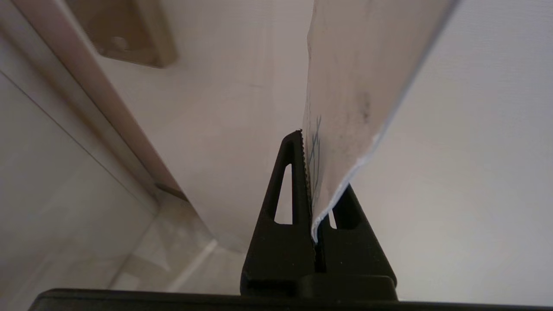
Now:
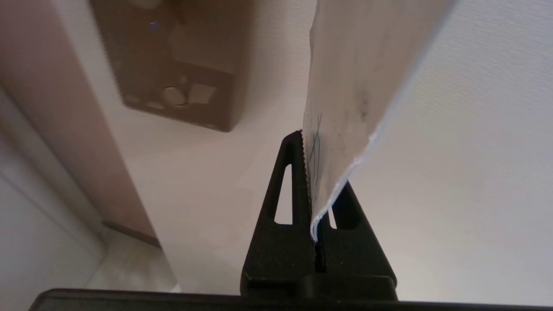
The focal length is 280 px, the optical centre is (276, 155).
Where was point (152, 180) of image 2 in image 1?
[151, 126]
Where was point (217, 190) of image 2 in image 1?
[194, 130]
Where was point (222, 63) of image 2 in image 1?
[136, 14]
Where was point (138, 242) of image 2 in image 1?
[184, 202]
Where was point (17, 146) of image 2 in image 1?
[80, 115]
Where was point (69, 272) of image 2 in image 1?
[129, 221]
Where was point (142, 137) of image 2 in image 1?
[131, 87]
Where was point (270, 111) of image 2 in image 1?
[193, 51]
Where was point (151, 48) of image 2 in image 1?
[95, 9]
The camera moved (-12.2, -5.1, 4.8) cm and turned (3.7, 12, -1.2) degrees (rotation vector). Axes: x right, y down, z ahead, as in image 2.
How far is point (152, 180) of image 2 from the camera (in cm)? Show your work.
Match in image 1: (151, 126)
Lens distortion: small
With the camera's turn undone = (151, 126) rotated by (-3.7, -12, 1.2) degrees = (74, 138)
Disparity in x = 74 - 152 = -78 px
Pixels from centre = 74 - 276 = -202 px
Depth = (focal length × move right - pixels from centre × move ahead) / disparity = (280 × (-12.2) - (-202) × 4.8) / (-78) = (-3416 - (-969.6)) / (-78) = -2446.4 / (-78) = 31.4 cm
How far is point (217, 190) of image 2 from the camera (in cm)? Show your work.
Match in image 1: (194, 130)
Lens distortion: small
With the camera's turn undone = (194, 130) rotated by (-3.7, -12, 1.2) degrees = (126, 144)
Disparity in x = 126 - 217 = -91 px
Pixels from centre = 126 - 276 = -150 px
Depth = (focal length × move right - pixels from centre × move ahead) / disparity = (280 × (-12.2) - (-150) × 4.8) / (-91) = (-3416 - (-720)) / (-91) = -2696 / (-91) = 29.6 cm
